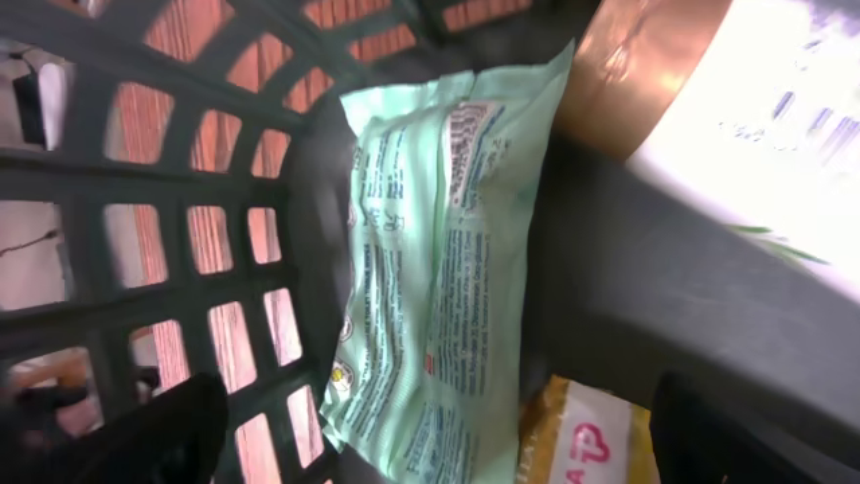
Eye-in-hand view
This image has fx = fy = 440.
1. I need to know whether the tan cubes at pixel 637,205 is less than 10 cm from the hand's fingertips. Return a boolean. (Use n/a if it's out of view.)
n/a
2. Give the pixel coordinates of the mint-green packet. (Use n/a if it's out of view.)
430,256
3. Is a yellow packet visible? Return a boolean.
True
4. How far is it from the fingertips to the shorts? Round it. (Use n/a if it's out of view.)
n/a
